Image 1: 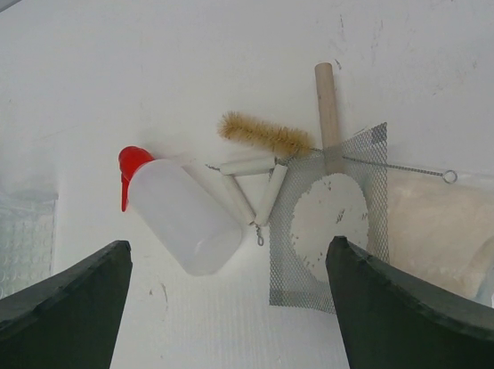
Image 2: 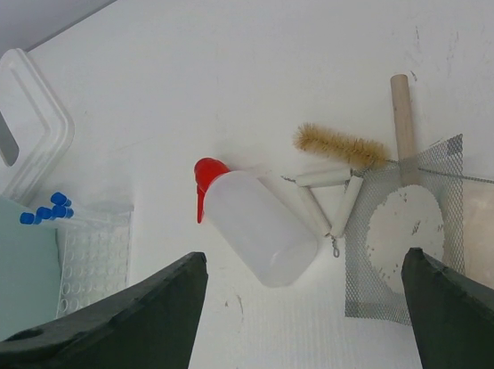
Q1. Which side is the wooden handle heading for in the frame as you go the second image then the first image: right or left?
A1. left

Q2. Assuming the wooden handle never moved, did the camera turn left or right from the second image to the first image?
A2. right

